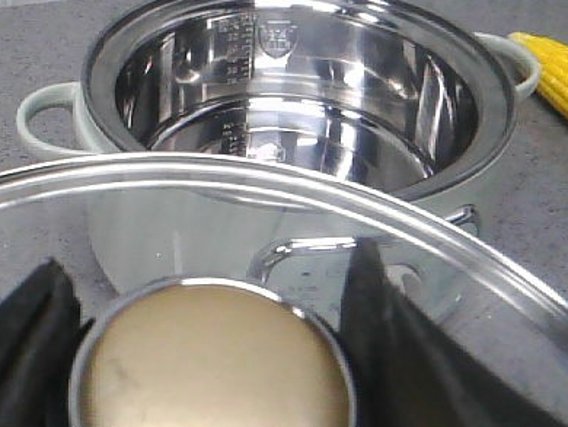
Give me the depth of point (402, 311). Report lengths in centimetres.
10.4
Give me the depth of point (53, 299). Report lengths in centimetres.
10.2
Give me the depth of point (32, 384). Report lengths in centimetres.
9.1
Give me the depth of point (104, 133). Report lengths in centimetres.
33.8
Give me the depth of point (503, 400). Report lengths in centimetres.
8.5
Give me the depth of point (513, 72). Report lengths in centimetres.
44.7
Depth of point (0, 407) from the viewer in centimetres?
8.3
